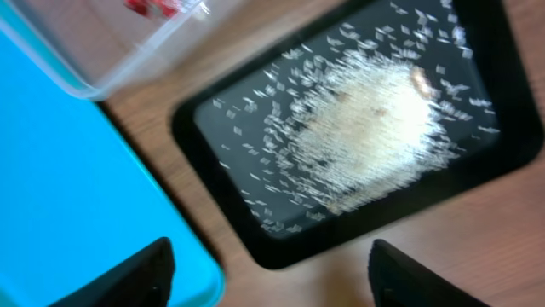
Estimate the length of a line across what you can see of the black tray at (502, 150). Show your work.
Physical span ≈ 28.3 cm
Edges: (204, 182), (516, 49)
Span in the image = √((516 − 204)² + (182 − 49)²) = 339 px
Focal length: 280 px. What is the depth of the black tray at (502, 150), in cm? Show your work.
Depth = focal length × physical span ÷ span in the image = 280 × 28.3 ÷ 339 = 23.4 cm
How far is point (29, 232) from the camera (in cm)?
33.8
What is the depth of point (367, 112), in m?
0.26
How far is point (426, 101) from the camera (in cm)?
25.3
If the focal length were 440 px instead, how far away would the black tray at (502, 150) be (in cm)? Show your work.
Depth = focal length × physical span ÷ span in the image = 440 × 28.3 ÷ 339 = 36.7 cm
